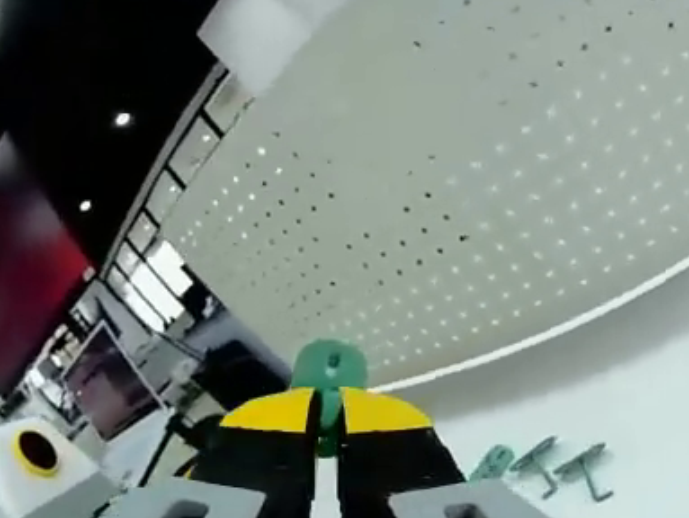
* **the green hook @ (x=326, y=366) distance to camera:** 127 mm
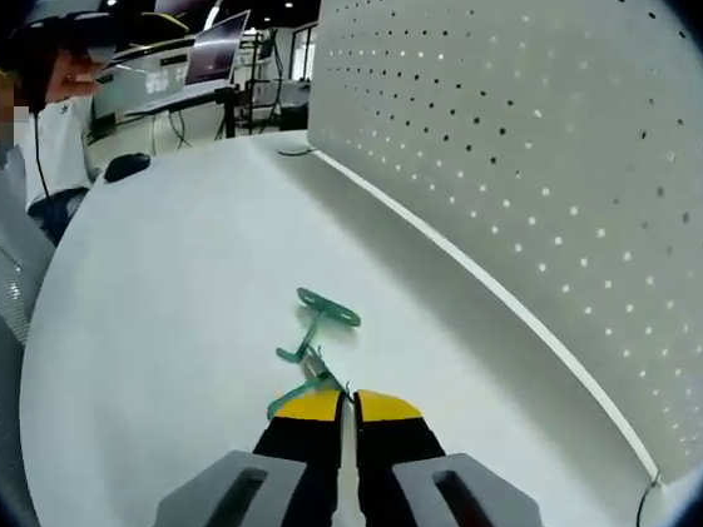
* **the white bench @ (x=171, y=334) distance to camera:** 139 mm
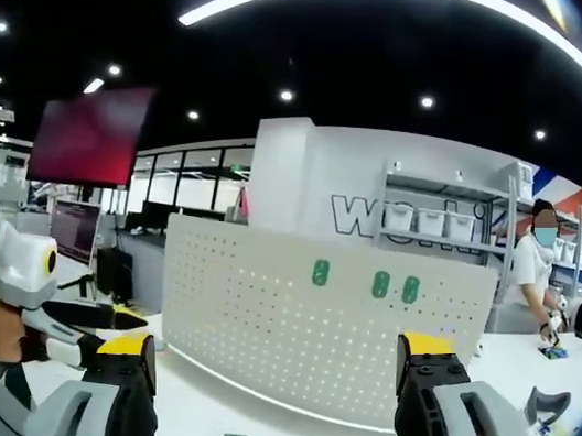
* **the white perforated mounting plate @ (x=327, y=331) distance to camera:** 369 mm
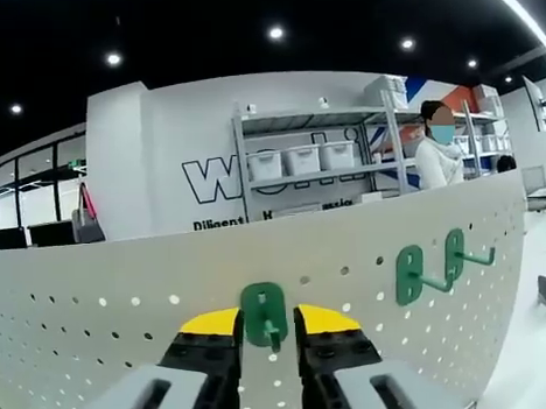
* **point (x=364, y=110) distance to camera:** 2167 mm
